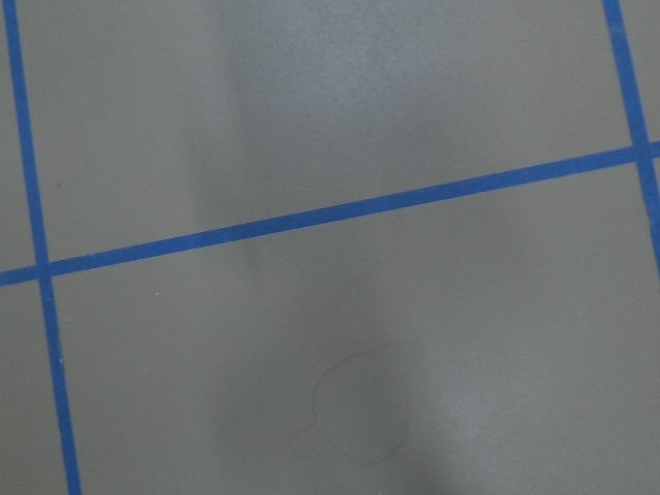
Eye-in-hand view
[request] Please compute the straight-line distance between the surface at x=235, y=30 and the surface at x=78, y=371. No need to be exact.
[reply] Approximately 26 cm.
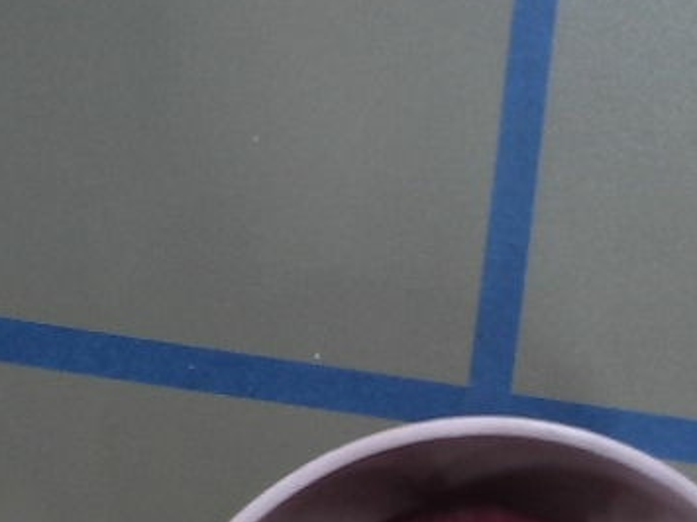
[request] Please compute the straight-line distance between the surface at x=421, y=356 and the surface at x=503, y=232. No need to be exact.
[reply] Approximately 3 cm.
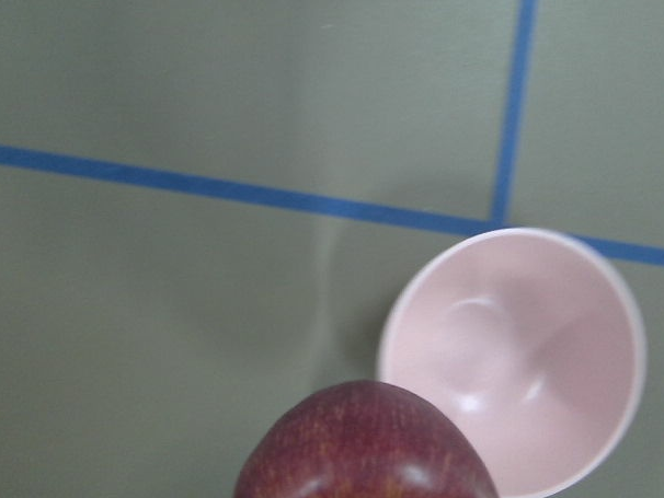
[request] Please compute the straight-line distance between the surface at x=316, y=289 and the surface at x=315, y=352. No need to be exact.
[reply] Approximately 3 cm.
